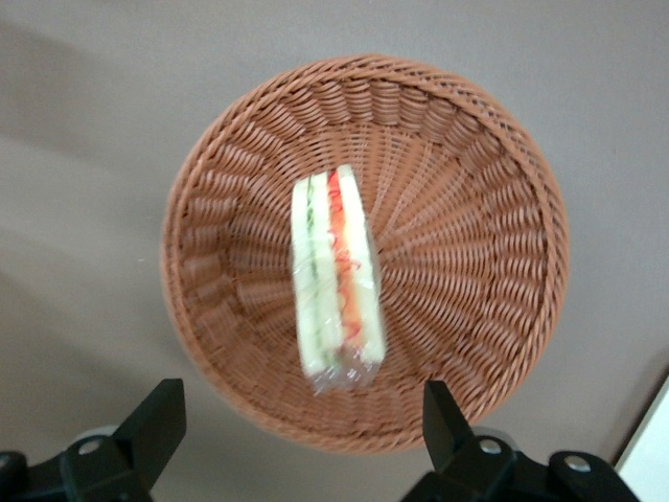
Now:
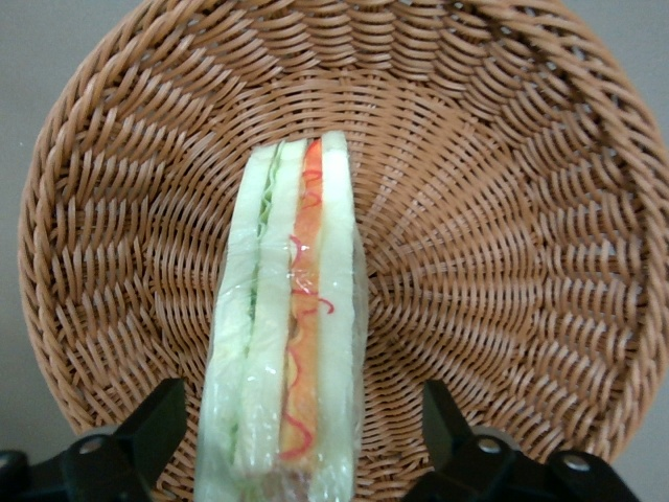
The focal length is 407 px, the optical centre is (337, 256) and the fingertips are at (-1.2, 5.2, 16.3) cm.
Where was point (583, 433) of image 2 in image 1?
[526, 331]
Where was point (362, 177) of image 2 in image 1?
[364, 190]
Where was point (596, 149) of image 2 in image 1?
[501, 155]
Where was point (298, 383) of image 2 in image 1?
[347, 305]
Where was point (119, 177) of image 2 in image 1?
[213, 211]
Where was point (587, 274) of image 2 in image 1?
[515, 232]
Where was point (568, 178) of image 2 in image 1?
[492, 172]
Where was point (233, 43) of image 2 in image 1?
[277, 121]
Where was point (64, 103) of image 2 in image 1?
[184, 171]
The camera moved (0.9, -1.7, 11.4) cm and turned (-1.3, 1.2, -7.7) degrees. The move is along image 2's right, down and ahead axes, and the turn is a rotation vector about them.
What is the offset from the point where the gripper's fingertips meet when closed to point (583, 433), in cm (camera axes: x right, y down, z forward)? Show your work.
Same point in image 1: (526, 331)
Lens distortion: small
Without the rotation = (526, 331) rotated by (1.3, -1.2, 7.7) degrees = (504, 345)
Shift in y = 345 − 433 = -88 px
Pixels from centre = 345 − 256 = 89 px
Depth = (focal length × move down − pixels from centre × move ahead) ÷ shift = (407 × (-1.7) − 89 × 11.4) ÷ (-88) = (-691.9 − 1014.6) ÷ (-88) = -1706.5 ÷ (-88) = 19.4 cm
Right of the camera ≈ 11.9 cm
Down from the camera ≈ 8.5 cm
From the fingertips = (right, down, depth) − fingertips = (11.9, 8.5, 19.4) − (-1.2, 5.2, 16.3) = (13.1, 3.3, 3.1) cm
Between the fingers? no
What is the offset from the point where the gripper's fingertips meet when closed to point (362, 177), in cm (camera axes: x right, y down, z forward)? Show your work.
Same point in image 1: (364, 190)
Lens distortion: small
Without the rotation = (364, 190) rotated by (1.3, -1.2, 7.7) degrees = (365, 184)
Shift in y = 184 − 177 = 7 px, too small to triangulate
Depth by eye ≈ 21.0 cm
Right of the camera = (x − centre x) × depth ÷ focal length = (362 − 337) × 21.0 ÷ 407 = 1.3 cm
Down from the camera = (y − centre y) × depth ÷ focal length = (177 − 256) × 21.0 ÷ 407 = -4.1 cm
From the fingertips = (right, down, depth) − fingertips = (1.3, -4.1, 21.0) − (-1.2, 5.2, 16.3) = (2.5, -9.3, 4.7) cm
Between the fingers? no
